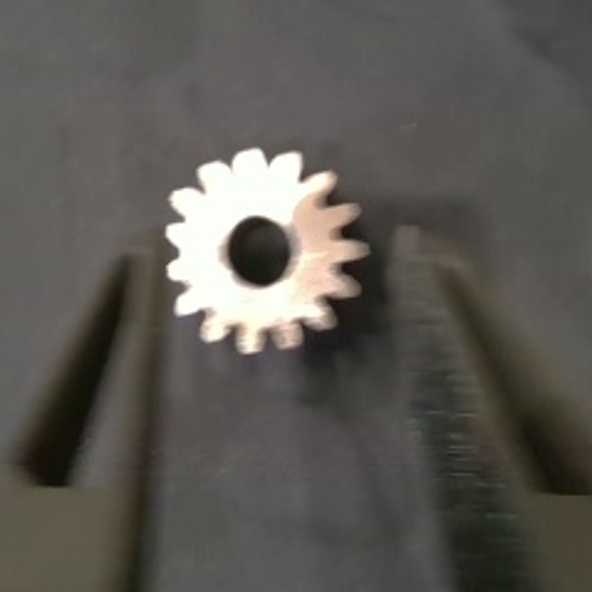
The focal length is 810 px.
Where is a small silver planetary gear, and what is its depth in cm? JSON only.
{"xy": [258, 288], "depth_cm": 16.7}
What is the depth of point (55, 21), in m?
0.193
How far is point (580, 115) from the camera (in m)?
0.181
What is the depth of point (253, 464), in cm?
19.2
